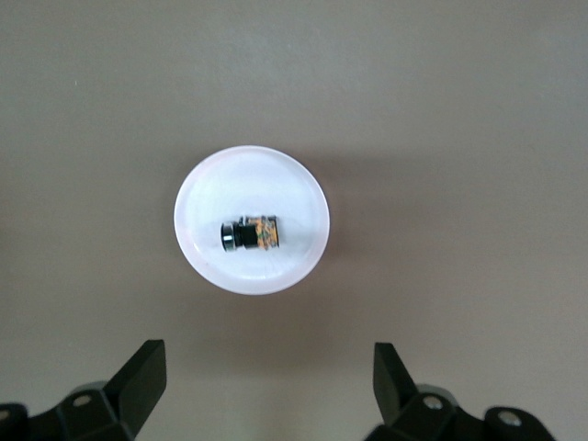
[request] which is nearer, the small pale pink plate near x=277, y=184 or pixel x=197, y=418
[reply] small pale pink plate near x=277, y=184
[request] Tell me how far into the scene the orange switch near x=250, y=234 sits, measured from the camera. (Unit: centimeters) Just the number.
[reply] 41.6
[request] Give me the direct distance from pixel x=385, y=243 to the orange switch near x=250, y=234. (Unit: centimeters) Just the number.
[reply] 17.2
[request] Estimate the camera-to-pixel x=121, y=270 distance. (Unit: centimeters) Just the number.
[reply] 46.1
